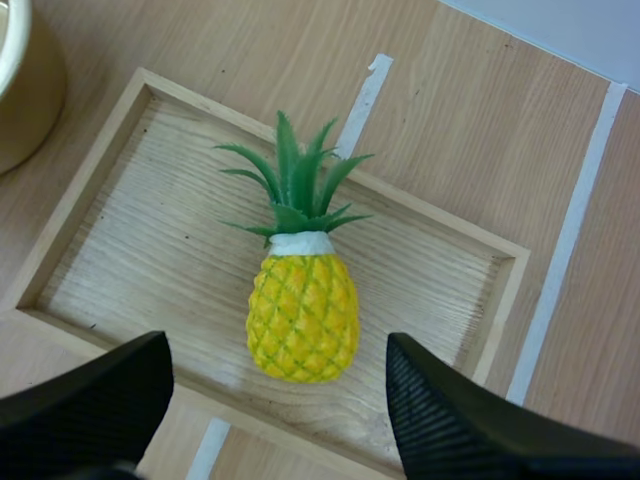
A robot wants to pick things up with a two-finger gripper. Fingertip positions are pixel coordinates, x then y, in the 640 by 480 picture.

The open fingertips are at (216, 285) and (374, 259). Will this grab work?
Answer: Yes

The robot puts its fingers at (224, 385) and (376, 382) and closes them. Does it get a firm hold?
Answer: No

